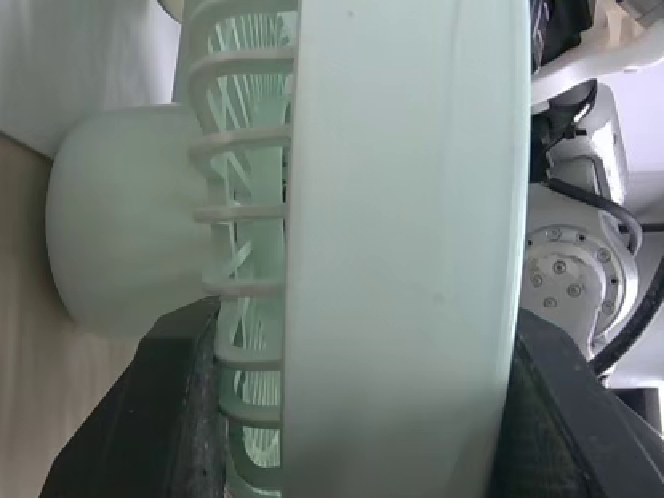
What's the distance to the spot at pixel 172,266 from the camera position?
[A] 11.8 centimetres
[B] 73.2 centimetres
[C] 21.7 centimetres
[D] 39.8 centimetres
[A]

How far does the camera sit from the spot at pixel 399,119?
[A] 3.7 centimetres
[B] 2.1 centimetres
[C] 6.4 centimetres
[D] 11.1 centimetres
[C]

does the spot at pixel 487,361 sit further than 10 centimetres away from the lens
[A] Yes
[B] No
[B]

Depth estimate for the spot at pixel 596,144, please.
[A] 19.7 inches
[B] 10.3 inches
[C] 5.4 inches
[B]

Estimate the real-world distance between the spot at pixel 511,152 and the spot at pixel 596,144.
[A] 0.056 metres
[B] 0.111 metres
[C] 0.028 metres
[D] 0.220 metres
[D]

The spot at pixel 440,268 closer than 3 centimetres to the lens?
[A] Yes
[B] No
[B]

